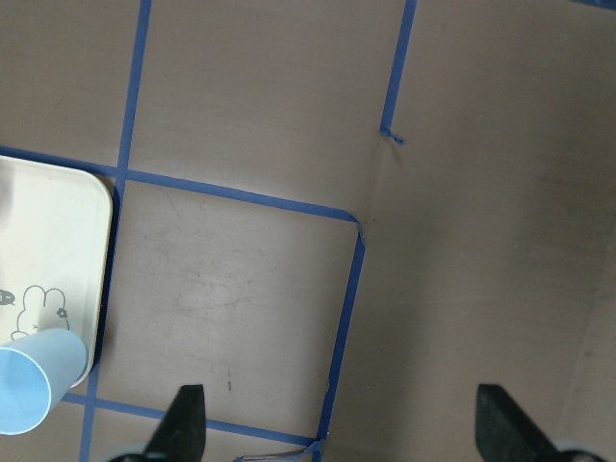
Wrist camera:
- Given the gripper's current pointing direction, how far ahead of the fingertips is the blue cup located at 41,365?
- about 0.202 meters
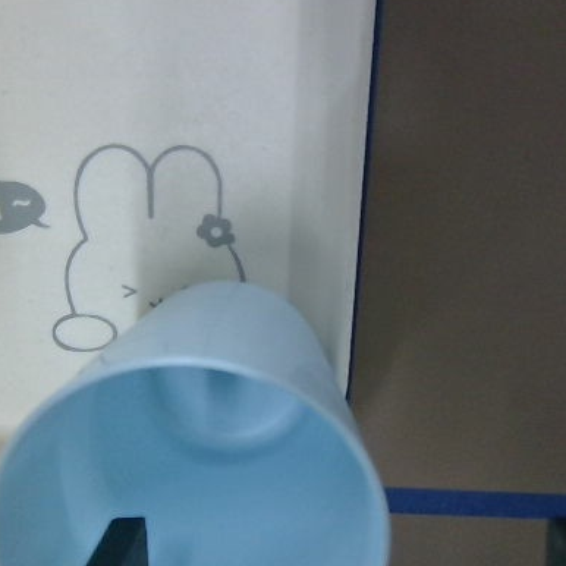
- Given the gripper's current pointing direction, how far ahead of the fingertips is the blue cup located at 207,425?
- about 0.055 meters
